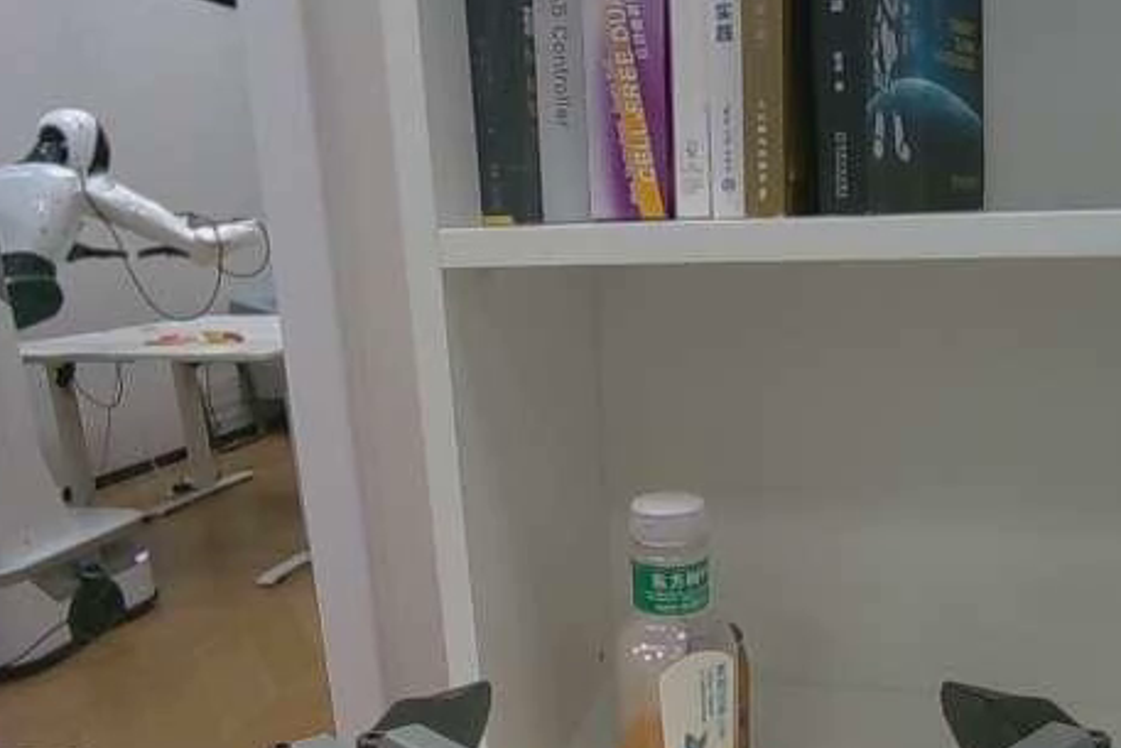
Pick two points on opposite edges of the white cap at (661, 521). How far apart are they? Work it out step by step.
Actual span ≈ 3.8 cm
Opposite edges: (631, 521), (705, 521)
Apparent span = 705 - 631 = 74 px
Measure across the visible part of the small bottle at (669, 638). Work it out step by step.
Actual span ≈ 6.7 cm
Opposite edges: (616, 638), (739, 638)
Apparent span = 739 - 616 = 123 px
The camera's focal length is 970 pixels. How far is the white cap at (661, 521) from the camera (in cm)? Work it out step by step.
Depth = focal length × actual span / apparent span = 970 × 3.8 / 74 = 49.8 cm
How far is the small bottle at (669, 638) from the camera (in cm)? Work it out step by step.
Depth = focal length × actual span / apparent span = 970 × 6.7 / 123 = 52.8 cm
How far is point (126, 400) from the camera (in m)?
4.243
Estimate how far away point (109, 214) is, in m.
2.711
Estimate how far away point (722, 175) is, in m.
0.462
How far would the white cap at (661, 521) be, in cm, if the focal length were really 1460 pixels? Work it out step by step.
Depth = focal length × actual span / apparent span = 1460 × 3.8 / 74 = 75.0 cm
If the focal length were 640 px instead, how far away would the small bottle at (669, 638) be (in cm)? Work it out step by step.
Depth = focal length × actual span / apparent span = 640 × 6.7 / 123 = 34.9 cm
